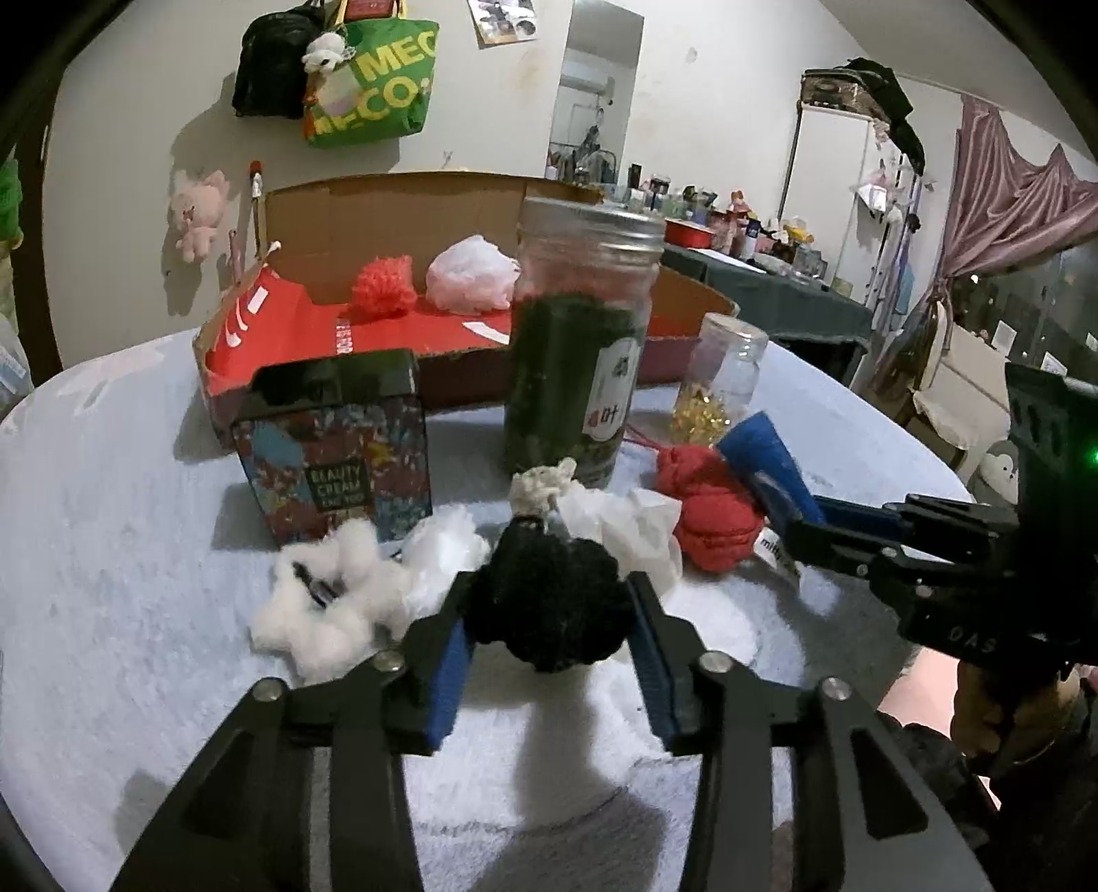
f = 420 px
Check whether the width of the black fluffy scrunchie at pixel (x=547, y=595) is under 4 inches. yep
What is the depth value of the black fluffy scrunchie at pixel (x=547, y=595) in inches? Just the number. 4.0
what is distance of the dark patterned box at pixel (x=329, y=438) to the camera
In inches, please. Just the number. 4.9
